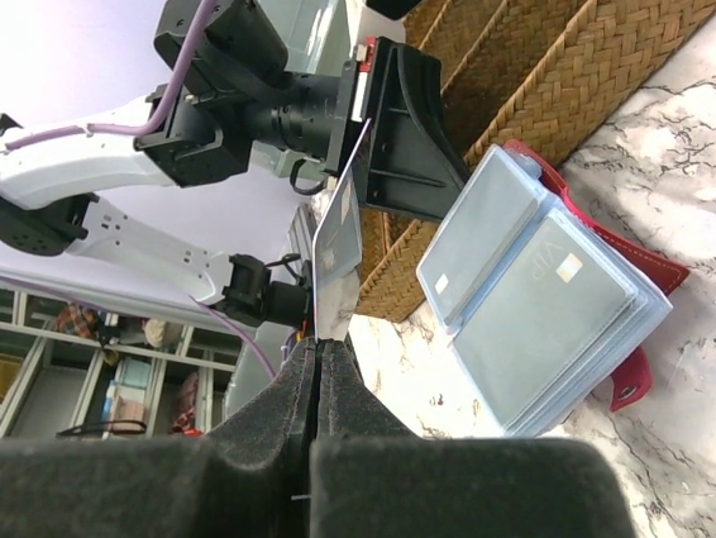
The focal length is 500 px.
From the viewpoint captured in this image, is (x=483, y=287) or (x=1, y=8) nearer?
(x=483, y=287)

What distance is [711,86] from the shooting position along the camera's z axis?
24.7 cm

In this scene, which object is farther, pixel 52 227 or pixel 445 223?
pixel 52 227

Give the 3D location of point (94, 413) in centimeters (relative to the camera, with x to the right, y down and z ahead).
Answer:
(-134.9, 73.7, 245.9)

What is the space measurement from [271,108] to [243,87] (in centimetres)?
2.7

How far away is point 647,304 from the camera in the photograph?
17.8cm

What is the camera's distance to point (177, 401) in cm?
306.9

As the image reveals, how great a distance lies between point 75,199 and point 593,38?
1.659 feet

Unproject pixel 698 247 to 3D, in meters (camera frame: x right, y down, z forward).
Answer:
(0.158, -0.010, 0.232)

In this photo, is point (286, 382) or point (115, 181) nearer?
point (286, 382)

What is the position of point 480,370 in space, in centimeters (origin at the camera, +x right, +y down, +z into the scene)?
(6.1, 5.1, 24.9)

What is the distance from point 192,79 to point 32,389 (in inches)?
114.92

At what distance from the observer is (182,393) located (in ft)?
10.126

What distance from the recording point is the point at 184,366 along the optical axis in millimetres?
3071

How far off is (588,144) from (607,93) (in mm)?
37

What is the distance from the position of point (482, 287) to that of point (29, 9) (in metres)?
0.822

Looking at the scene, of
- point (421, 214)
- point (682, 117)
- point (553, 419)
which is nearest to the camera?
point (553, 419)

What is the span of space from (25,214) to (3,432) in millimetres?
2316

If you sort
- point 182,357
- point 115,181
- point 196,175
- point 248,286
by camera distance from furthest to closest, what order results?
point 182,357, point 248,286, point 115,181, point 196,175

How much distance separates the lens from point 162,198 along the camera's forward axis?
91.7 centimetres

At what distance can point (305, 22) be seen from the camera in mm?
615

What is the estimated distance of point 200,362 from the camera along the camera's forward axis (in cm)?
290.6

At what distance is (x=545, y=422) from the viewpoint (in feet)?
0.715
